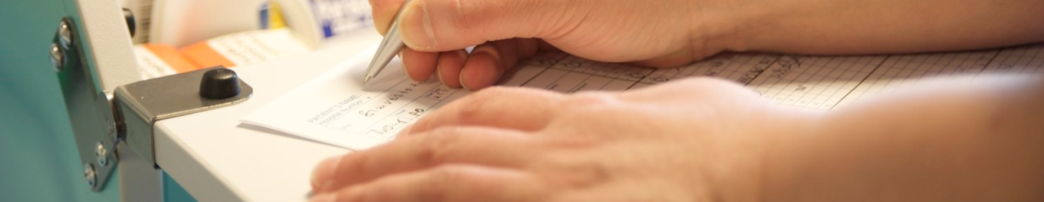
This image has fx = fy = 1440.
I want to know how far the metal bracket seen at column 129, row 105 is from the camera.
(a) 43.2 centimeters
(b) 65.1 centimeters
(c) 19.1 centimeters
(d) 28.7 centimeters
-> b
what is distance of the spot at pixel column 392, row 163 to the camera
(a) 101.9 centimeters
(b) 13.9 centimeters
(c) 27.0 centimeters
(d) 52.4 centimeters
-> d
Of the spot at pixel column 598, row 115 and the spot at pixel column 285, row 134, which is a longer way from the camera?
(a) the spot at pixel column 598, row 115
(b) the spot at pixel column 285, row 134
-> b
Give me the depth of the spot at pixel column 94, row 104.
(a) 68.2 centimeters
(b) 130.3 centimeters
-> a
